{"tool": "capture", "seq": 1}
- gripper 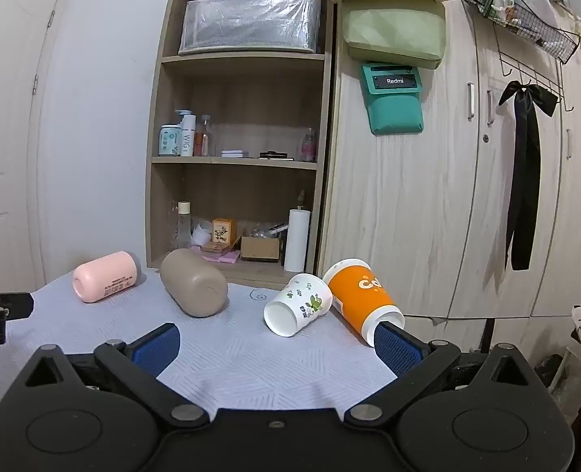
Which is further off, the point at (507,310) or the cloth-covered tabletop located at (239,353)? point at (507,310)
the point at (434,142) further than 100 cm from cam nope
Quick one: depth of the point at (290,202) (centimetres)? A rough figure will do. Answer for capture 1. 106
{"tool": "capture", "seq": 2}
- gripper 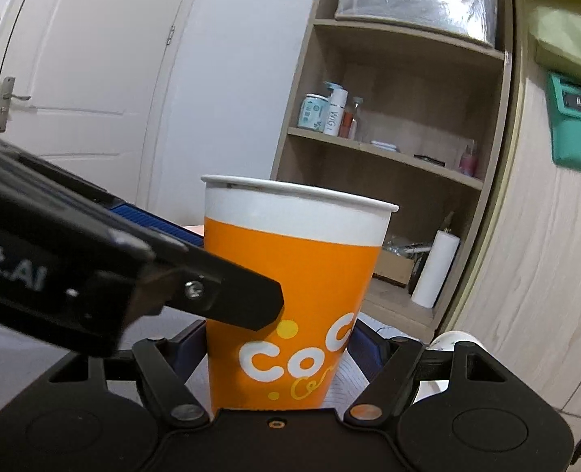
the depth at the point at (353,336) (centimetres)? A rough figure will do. 12
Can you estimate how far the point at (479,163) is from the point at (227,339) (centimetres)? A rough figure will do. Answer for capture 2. 77
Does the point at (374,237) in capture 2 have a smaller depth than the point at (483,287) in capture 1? yep
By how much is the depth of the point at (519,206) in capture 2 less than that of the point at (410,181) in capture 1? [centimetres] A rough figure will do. 26
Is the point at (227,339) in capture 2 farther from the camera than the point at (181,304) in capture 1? nope
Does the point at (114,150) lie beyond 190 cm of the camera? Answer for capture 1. nope
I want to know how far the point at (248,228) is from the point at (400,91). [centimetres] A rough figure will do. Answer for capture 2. 92
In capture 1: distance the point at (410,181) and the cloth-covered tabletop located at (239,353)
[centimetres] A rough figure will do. 57
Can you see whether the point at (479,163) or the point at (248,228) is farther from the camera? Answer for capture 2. point at (479,163)
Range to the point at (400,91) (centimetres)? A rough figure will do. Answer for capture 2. 81
